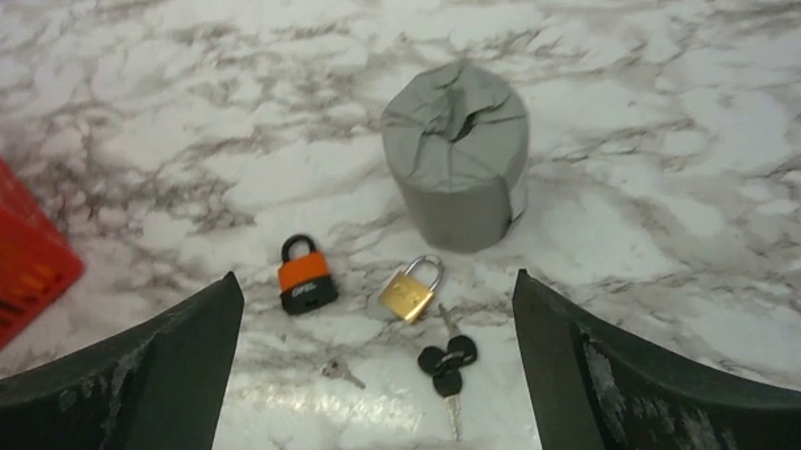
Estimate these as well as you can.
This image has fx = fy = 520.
Q1. If you rotated this photo by 180 degrees, would the grey roll seen at (456, 125) be the higher of the two, compared with the key seen at (335, 369)?
A1. No.

Q2. After a 180-degree roll of the camera about its lens axis, is the grey roll seen at (456, 125) pictured to the right or left of the key seen at (335, 369)?
A2. Left.

Q3. If a cloth is pulled across the picture starting from the left edge, which gets covered first: the grey roll seen at (456, 125) or the key seen at (335, 369)?
A3. The key.

